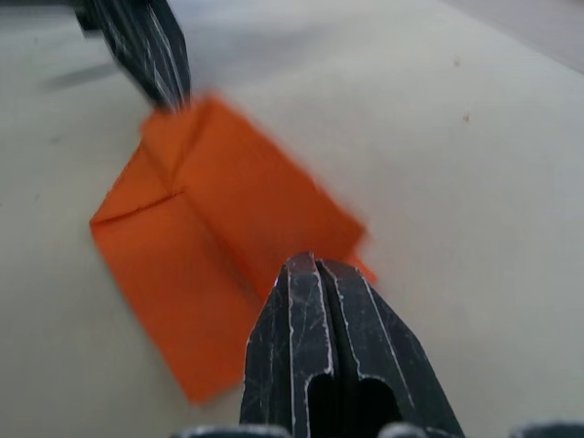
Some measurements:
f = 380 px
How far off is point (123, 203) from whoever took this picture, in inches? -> 5.7 in
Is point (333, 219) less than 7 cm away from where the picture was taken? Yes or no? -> no
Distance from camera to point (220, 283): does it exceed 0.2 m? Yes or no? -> no
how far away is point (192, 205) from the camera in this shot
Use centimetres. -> 14.3 cm
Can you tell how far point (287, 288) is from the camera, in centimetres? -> 7.4 cm
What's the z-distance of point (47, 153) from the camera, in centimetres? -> 16.0 cm
